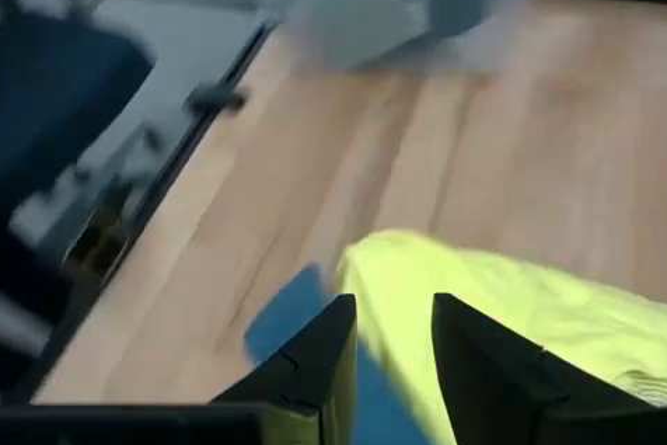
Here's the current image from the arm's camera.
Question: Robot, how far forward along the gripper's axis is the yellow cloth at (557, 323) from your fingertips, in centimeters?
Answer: 11.1 centimeters.

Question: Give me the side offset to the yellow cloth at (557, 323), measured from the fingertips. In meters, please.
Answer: Right 0.100 meters.

